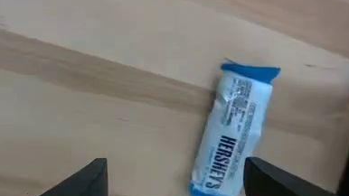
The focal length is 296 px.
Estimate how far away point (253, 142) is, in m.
0.167
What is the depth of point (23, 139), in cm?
15.7
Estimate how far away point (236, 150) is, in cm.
16.6
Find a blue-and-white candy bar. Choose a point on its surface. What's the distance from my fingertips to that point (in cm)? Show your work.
Where the fingertips would meet: at (185, 173), depth ≈ 10.9 cm
Blue-and-white candy bar: at (232, 139), depth ≈ 16.5 cm
Ahead = object depth - fingertip depth = 16.5 - 10.9 = 5.6 cm
Right of the fingertips ≈ 3.2 cm
Down from the fingertips ≈ -0.9 cm
Distance = sqrt(ahead^2 + right^2 + down^2) = sqrt(5.6^2 + 3.2^2 + (-0.9)^2) = 6.5 cm
